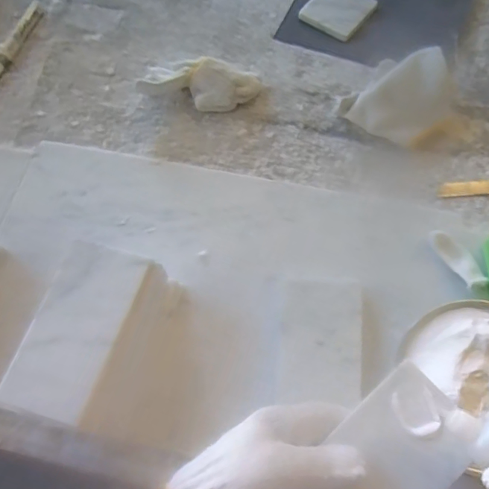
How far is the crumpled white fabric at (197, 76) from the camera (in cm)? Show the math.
Edge pixels: (151, 67), (251, 100)
Physical size: about 12.6 cm
Size in the image = sqrt((251 - 151)^2 + (100 - 67)^2) = 105 px
Focal length: about 470 px
Distance from the camera = focal length * physical size / size in the image = 470 * 12.6 / 105 = 56.4 cm
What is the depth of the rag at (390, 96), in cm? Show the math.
Edge pixels: (342, 116), (441, 49)
Physical size: about 13.7 cm
Size in the image = sqrt((441 - 342)^2 + (116 - 49)^2) = 120 px
Distance from the camera = focal length * physical size / size in the image = 470 * 13.7 / 120 = 53.7 cm
